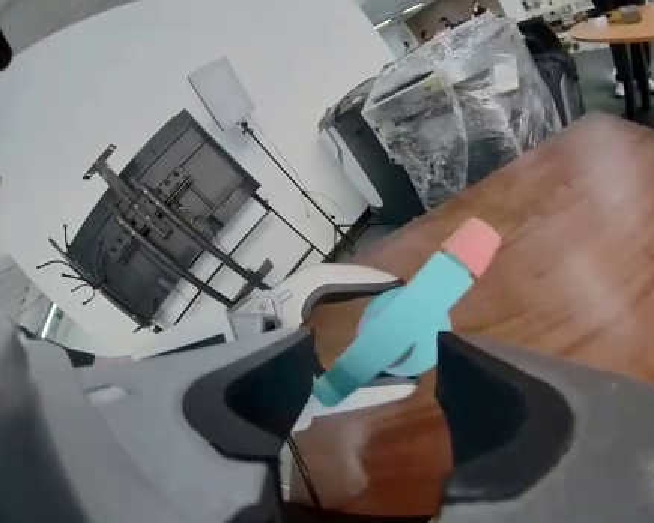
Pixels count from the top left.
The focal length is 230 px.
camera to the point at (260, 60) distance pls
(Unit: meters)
1.247 m.
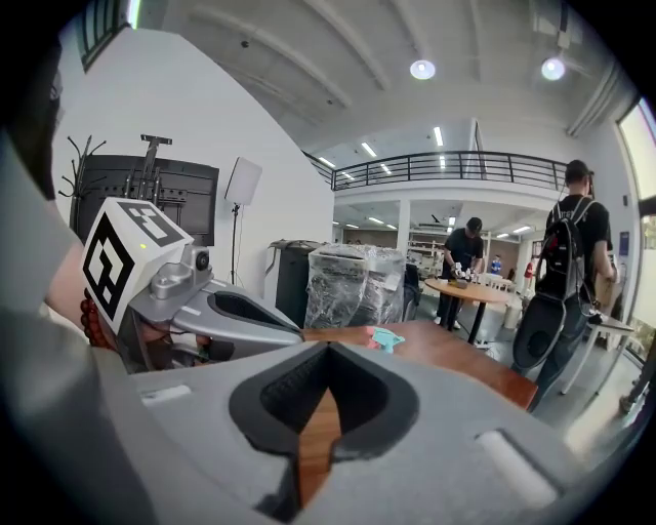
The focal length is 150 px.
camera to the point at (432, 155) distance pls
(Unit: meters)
2.909 m.
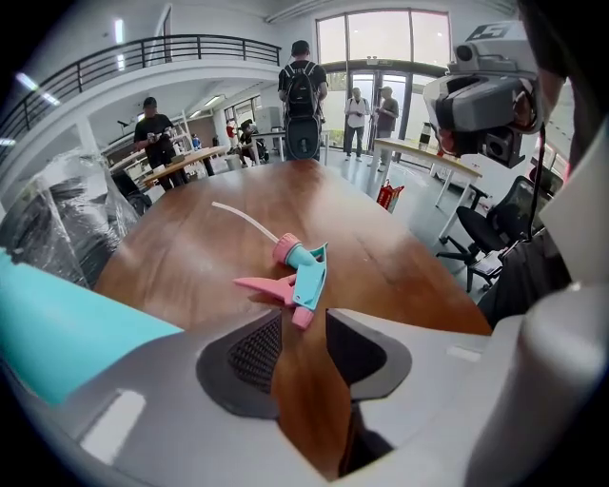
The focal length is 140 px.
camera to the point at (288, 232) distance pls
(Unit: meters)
0.196 m.
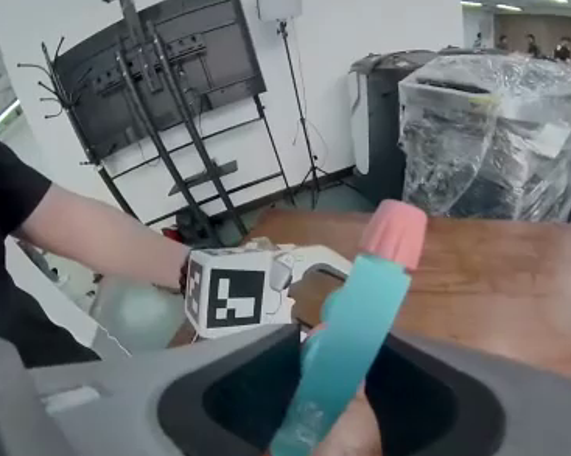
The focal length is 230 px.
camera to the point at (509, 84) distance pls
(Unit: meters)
0.342 m.
